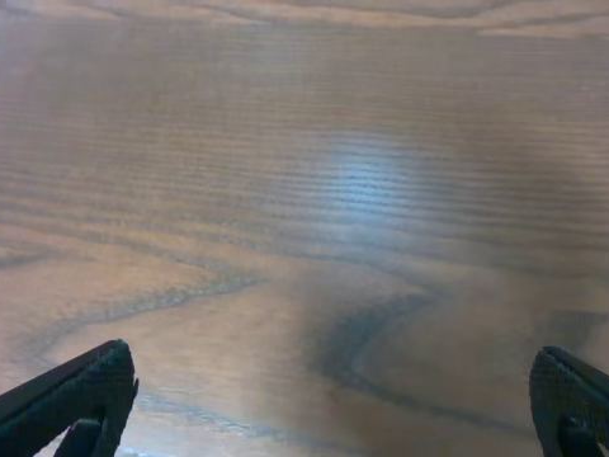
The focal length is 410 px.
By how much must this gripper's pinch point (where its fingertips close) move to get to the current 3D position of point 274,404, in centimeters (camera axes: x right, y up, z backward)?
(-1.7, -3.9, -7.8)

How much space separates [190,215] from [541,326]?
176 millimetres

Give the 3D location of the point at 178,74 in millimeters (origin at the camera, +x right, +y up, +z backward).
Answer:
(-79, 98, -263)

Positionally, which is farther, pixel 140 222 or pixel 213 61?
pixel 213 61

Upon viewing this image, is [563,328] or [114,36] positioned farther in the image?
[114,36]

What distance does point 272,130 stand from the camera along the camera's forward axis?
237 millimetres

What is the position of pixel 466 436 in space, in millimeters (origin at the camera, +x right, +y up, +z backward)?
(64, -83, -160)

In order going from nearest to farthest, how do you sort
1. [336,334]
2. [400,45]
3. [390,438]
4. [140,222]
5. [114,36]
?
[390,438]
[336,334]
[140,222]
[400,45]
[114,36]

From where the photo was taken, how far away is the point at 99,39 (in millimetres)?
285

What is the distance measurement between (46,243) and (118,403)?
0.159 m

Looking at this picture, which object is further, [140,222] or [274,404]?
[140,222]

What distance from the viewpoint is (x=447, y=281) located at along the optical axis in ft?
0.616

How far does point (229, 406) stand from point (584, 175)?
0.206 metres

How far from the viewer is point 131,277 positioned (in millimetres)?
205

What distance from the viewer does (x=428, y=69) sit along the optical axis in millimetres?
246

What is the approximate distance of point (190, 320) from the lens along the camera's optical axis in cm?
19.3

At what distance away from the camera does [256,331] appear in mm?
187

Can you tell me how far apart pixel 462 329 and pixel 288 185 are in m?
0.111

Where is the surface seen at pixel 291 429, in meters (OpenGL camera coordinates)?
(-0.005, -0.082, -0.168)

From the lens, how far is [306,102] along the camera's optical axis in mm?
244

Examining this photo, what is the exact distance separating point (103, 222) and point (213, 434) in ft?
0.399

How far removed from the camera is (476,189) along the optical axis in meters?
0.207

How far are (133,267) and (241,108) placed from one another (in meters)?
0.109

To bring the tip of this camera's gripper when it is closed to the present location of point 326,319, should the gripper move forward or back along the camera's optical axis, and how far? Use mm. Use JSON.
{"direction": "forward", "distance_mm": 92}

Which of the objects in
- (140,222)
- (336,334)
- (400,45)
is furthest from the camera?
(400,45)

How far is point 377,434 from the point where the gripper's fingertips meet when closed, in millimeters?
88

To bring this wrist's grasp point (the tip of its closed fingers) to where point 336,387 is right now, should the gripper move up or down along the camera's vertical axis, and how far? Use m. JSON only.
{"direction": "down", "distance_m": 0.033}
